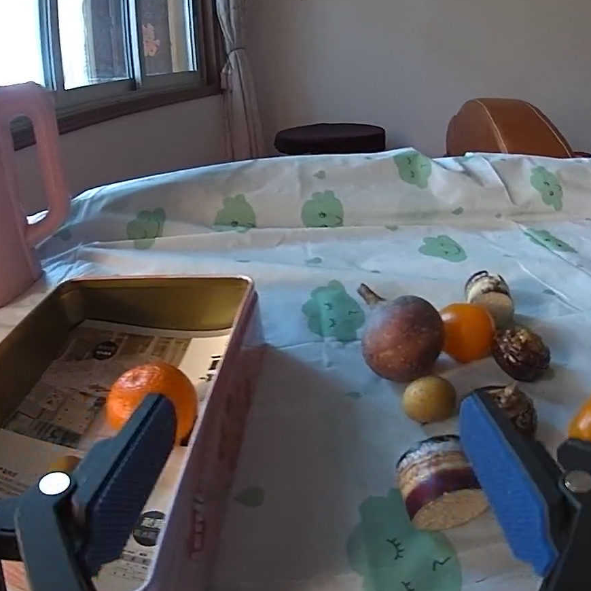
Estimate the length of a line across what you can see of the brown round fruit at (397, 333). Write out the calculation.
Real span ~ 4.3 cm
Edges: (362, 335), (443, 332)
Span in the image = sqrt((443 - 362)**2 + (335 - 332)**2) = 81 px
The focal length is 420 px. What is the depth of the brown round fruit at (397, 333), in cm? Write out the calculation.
Depth = focal length * real span / span in the image = 420 * 4.3 / 81 = 22.3 cm
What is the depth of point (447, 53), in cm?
212.5
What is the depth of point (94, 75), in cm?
137.3
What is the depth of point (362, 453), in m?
0.187
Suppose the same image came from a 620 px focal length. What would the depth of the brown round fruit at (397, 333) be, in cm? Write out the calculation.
Depth = focal length * real span / span in the image = 620 * 4.3 / 81 = 32.9 cm
